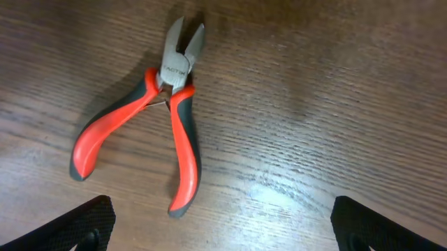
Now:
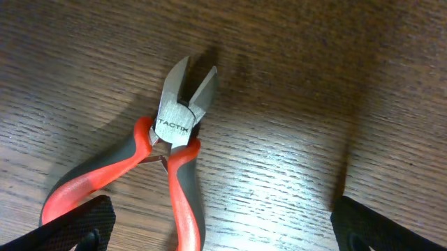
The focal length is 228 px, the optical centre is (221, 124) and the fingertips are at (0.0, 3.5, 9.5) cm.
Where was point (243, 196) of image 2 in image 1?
[231, 136]
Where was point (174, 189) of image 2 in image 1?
[175, 124]
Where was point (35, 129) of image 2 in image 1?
[68, 85]
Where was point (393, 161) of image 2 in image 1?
[344, 99]
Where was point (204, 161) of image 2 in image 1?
[199, 106]
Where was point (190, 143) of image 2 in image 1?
[187, 85]
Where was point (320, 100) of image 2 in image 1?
[282, 51]
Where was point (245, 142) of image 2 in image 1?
[229, 88]
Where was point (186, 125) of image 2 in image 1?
[183, 70]
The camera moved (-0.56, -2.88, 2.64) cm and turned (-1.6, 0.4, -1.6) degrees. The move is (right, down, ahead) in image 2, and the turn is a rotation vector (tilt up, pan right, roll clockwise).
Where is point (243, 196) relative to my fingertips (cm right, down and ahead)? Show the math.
In image 1: (231, 136)
Lens distortion: small
Corrected for the turn = (231, 136) rotated by (1.6, -0.4, 1.6) degrees = (229, 130)
Parallax in y = 130 - 196 = -66 px
Pixels from centre = 130 - 124 = 6 px
Depth = (focal length * move down - pixels from centre * move ahead) / parallax = (228 * (-2.88) - 6 * 2.64) / (-66) = (-656.64 - 15.84) / (-66) = -672.48 / (-66) = 10.2 cm
Right of the camera = (x - centre x) * depth / focal length = (243 - 221) * 10.2 / 228 = 1.0 cm
Down from the camera = (y - centre y) * depth / focal length = (196 - 124) * 10.2 / 228 = 3.2 cm
Offset = (right, down, depth) - fingertips = (1.0, 3.2, 10.2) - (0.0, 3.5, 9.5) = (1.0, -0.3, 0.7) cm
Would closing now pinch that exact spot? maybe
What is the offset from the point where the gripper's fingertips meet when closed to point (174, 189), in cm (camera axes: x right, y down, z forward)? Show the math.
In image 1: (175, 124)
Lens distortion: small
Corrected for the turn = (175, 124) rotated by (1.6, -0.4, 1.6) degrees = (173, 116)
Parallax in y = 116 - 189 = -73 px
Pixels from centre = 116 - 124 = -8 px
Depth = (focal length * move down - pixels from centre * move ahead) / parallax = (228 * (-2.88) - (-8) * 2.64) / (-73) = (-656.64 - (-21.12)) / (-73) = -635.52 / (-73) = 8.7 cm
Right of the camera = (x - centre x) * depth / focal length = (174 - 221) * 8.7 / 228 = -1.8 cm
Down from the camera = (y - centre y) * depth / focal length = (189 - 124) * 8.7 / 228 = 2.5 cm
Offset = (right, down, depth) - fingertips = (-1.8, 2.5, 8.7) - (0.0, 3.5, 9.5) = (-1.8, -1.0, -0.8) cm
Would closing now pinch that exact spot? maybe
